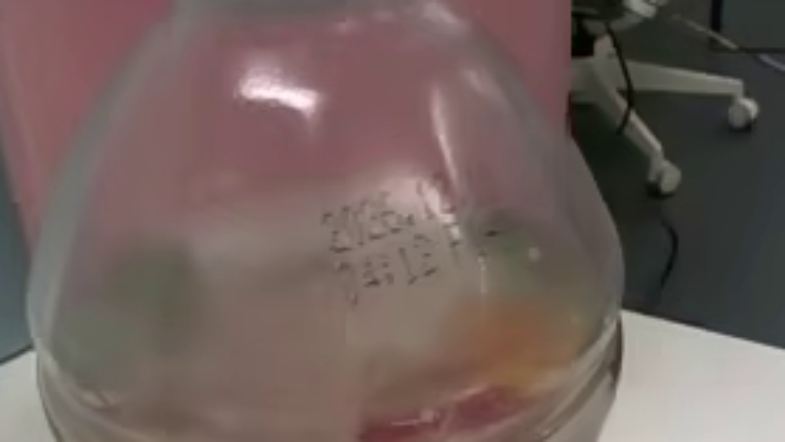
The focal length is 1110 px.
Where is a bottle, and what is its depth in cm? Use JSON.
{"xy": [327, 375], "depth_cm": 10.2}
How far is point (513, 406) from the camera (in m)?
0.11
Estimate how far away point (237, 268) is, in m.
0.10
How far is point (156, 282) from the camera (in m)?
0.11
